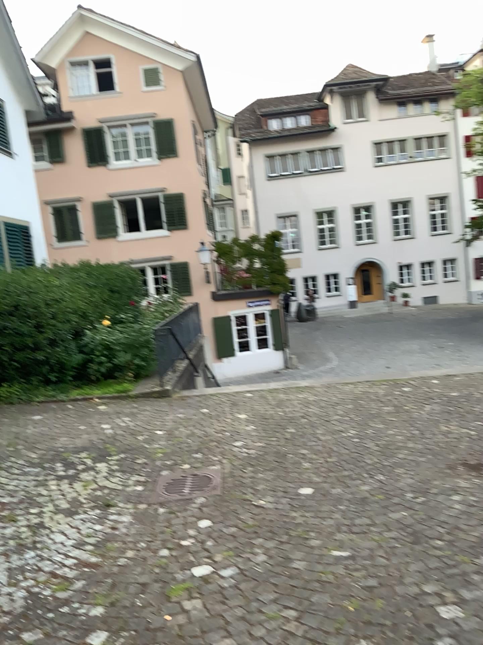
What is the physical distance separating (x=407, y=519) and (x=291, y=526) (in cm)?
75

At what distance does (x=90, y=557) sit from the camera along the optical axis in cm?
337

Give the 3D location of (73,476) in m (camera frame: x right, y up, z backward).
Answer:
(-1.57, -1.43, -4.94)

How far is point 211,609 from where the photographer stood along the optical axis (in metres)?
2.69

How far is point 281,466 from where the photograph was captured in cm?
468

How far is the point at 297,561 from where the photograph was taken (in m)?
3.06

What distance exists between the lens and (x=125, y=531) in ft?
12.2

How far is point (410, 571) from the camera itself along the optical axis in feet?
9.31

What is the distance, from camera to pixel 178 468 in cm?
493

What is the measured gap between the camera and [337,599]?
266cm

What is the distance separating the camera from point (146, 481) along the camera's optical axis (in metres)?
4.68

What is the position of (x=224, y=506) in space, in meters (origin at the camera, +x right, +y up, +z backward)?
(-0.14, -1.38, -3.98)

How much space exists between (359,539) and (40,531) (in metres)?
2.23

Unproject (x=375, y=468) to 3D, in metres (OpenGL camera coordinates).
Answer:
(1.09, -1.22, -4.41)
